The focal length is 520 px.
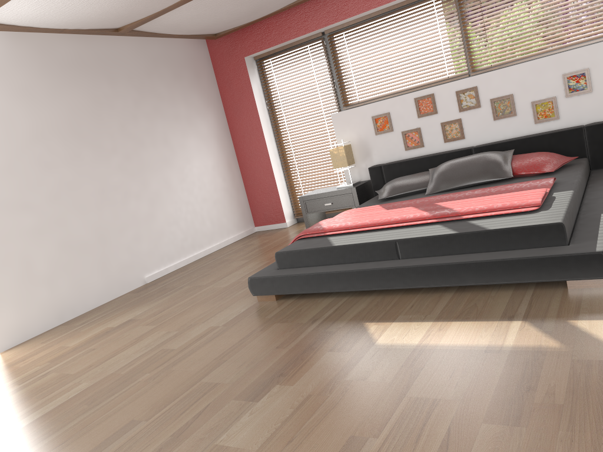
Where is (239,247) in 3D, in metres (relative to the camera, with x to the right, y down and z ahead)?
(-0.71, 0.25, 5.96)

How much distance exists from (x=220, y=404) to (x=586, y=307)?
66.6 inches

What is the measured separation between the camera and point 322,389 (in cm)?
220

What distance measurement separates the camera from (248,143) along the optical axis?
648 cm

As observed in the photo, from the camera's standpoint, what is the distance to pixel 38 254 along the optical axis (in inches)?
171

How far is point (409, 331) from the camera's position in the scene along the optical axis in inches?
101

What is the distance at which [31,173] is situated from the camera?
172 inches

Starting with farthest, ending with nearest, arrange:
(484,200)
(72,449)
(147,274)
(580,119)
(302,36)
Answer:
(302,36)
(147,274)
(580,119)
(484,200)
(72,449)

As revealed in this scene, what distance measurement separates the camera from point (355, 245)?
3312 mm

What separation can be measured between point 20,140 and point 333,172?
3270 millimetres

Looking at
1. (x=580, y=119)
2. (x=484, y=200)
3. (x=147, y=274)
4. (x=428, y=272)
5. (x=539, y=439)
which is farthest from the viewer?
(x=147, y=274)

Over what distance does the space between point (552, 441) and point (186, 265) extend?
15.1ft

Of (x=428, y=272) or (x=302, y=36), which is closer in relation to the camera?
(x=428, y=272)

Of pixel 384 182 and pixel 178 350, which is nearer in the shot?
pixel 178 350

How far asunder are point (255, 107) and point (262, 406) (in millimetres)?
4659

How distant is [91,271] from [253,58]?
320cm

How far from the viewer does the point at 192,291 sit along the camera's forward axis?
4.47 metres

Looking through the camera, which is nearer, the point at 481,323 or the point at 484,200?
the point at 481,323

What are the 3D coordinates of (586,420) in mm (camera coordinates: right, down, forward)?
(876, 597, 1603)

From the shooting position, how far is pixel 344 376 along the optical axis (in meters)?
2.27

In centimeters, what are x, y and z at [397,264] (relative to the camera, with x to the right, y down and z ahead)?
(57, 23, 307)

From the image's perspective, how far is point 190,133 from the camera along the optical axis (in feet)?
19.7

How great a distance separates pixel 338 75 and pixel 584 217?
3420 millimetres
